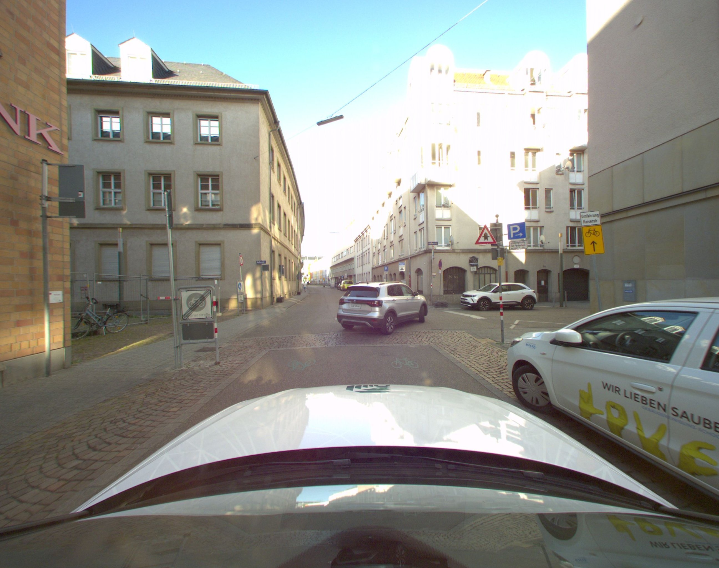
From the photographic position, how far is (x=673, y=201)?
15.4 ft

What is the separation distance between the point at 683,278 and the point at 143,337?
12897mm

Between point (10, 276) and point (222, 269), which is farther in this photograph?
point (222, 269)

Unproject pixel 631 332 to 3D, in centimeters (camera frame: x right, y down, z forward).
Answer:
(253, 47, 255)

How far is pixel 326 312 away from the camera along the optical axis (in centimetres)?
1408

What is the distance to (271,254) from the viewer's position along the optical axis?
1929cm

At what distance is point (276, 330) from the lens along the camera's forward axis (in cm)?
929

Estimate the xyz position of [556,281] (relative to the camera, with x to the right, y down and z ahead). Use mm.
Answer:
(13410, -57, 18773)

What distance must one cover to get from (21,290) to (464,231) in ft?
61.8

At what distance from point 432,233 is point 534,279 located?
7.93 m

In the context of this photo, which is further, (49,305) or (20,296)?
(49,305)

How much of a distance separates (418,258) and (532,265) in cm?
780

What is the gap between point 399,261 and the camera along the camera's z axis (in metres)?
24.8

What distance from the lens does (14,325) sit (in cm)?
440

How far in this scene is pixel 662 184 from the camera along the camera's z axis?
4880 millimetres

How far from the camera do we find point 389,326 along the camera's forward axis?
8.10 m

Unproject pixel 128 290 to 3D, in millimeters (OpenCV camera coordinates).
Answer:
(-14077, 501, 16041)

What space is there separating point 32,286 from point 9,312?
0.52 metres

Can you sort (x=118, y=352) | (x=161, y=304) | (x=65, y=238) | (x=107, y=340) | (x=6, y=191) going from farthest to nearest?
(x=161, y=304)
(x=107, y=340)
(x=118, y=352)
(x=65, y=238)
(x=6, y=191)

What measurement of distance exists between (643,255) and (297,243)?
120 ft

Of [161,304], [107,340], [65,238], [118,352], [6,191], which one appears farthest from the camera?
[161,304]

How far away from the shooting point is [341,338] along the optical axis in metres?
7.86

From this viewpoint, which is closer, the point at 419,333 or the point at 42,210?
the point at 42,210
